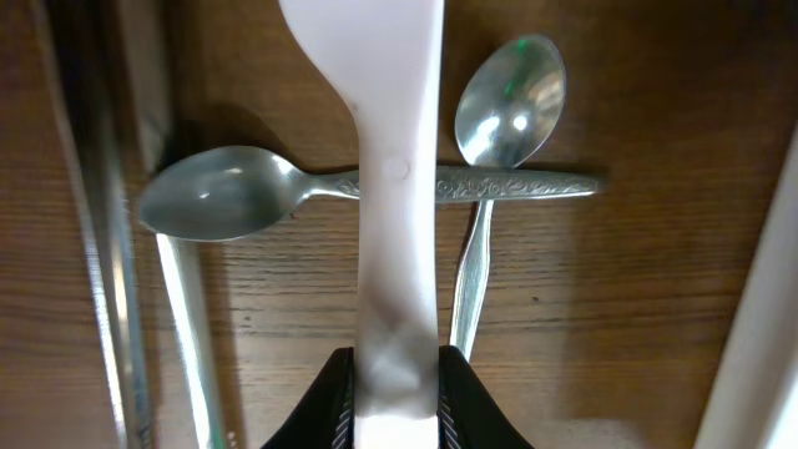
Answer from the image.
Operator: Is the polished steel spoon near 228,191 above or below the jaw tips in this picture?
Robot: The polished steel spoon near 228,191 appears above the jaw tips in the picture.
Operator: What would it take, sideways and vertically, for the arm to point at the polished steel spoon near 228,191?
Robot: Lining up the fingers on the polished steel spoon near 228,191 means moving them 49 mm left and 29 mm up.
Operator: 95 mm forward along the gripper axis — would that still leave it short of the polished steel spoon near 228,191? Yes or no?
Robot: No
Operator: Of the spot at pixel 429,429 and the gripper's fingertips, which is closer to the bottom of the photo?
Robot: The spot at pixel 429,429 is nearer the bottom of the photo than the gripper's fingertips.
